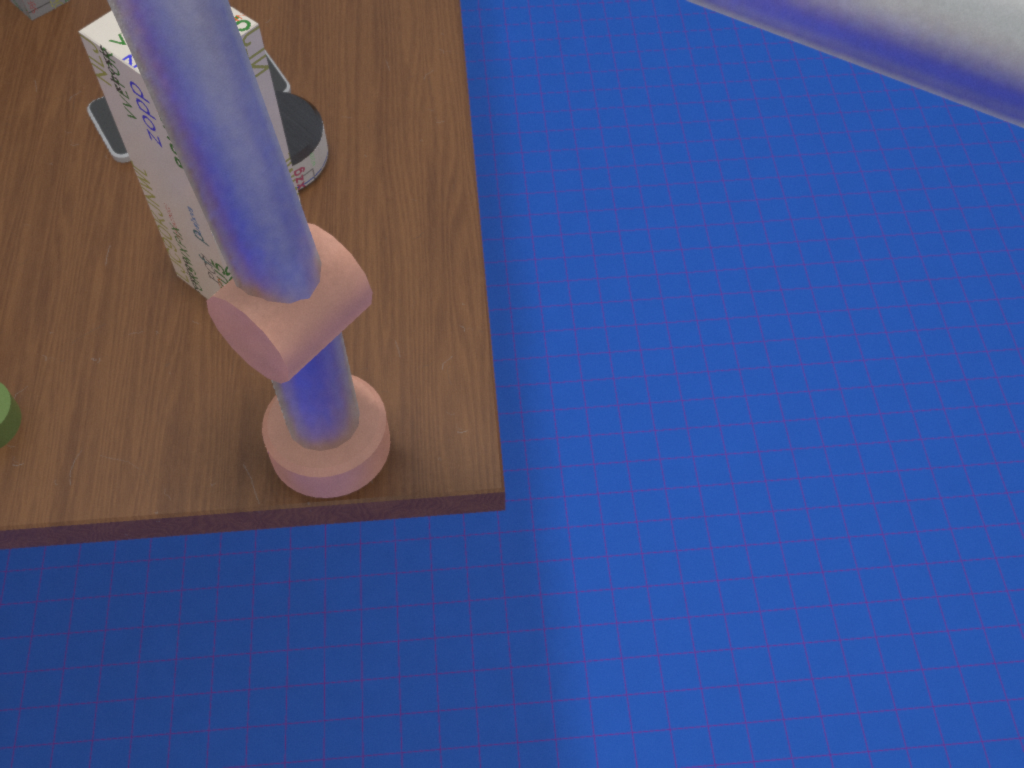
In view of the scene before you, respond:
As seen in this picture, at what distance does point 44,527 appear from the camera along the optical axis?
0.69 m

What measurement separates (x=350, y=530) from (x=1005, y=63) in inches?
47.41

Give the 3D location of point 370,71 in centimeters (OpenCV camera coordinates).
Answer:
(-11.6, -25.5, 91.2)

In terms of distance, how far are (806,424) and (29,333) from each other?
1.03 metres

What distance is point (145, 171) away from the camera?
695mm

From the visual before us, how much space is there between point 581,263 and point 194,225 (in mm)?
999

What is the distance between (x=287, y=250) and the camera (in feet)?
1.76

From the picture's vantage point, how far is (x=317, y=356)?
1.970ft

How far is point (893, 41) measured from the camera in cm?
29.6

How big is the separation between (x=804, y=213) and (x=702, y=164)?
17.8 cm

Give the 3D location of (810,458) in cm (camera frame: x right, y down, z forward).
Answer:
(39.2, 9.8, 146.9)

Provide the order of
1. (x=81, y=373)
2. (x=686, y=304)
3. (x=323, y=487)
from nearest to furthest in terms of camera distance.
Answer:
(x=323, y=487) → (x=81, y=373) → (x=686, y=304)

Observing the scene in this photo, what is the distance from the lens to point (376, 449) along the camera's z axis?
0.69 m

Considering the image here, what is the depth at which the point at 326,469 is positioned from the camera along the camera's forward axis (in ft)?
2.21

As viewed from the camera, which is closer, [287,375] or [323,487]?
[287,375]

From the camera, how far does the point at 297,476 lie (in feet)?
2.22

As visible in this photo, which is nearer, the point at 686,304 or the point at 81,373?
the point at 81,373

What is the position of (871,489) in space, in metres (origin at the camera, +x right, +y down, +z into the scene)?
(0.464, 0.136, 1.444)

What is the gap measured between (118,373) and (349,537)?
2.262 feet

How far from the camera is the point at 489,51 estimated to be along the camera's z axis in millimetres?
1901

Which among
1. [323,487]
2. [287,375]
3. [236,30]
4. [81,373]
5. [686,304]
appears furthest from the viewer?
[686,304]

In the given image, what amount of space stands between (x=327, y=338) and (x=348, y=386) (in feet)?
0.23

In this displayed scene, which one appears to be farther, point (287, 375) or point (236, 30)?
point (287, 375)
